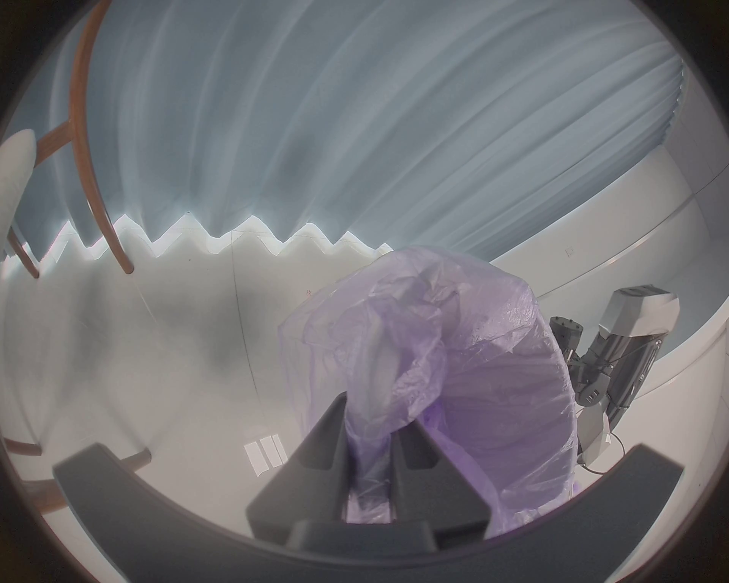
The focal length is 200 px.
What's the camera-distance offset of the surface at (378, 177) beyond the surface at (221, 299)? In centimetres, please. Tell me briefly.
My estimate is 11.8 centimetres.
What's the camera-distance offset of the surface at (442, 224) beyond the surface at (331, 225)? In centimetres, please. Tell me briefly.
My estimate is 12.0 centimetres.
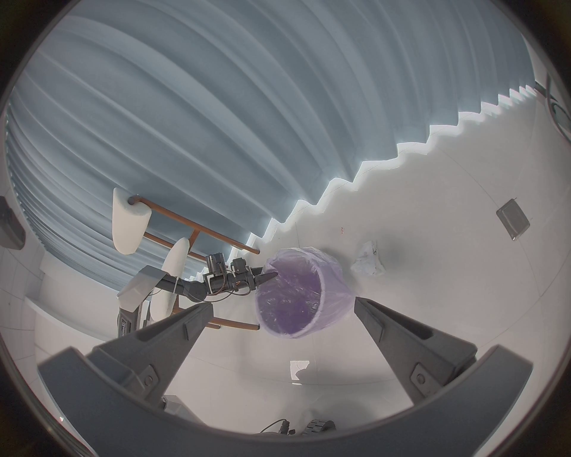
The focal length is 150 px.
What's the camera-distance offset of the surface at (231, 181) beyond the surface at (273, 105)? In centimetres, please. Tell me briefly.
My estimate is 14.4 centimetres.
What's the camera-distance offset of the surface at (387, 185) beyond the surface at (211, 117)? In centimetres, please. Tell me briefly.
My estimate is 11.4 centimetres.
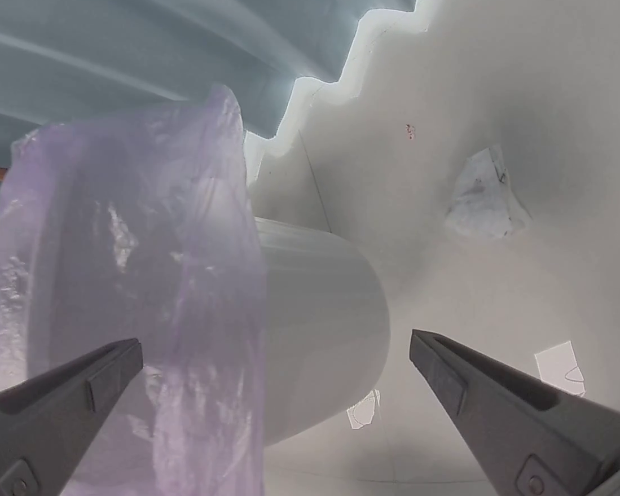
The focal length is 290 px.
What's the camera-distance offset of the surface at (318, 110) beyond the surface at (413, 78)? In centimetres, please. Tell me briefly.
My estimate is 15.7 centimetres.
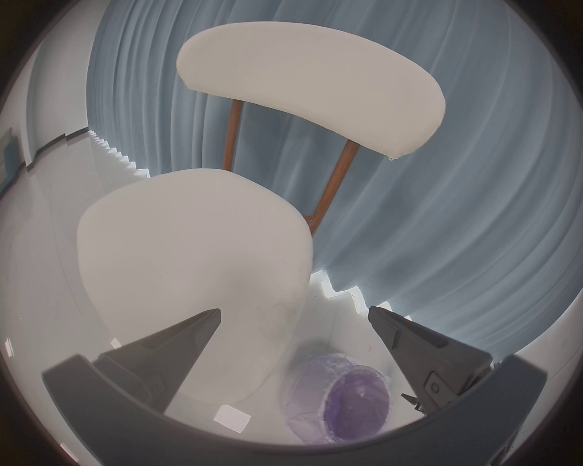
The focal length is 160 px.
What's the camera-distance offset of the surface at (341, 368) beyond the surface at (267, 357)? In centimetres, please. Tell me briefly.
My estimate is 16.3 centimetres.
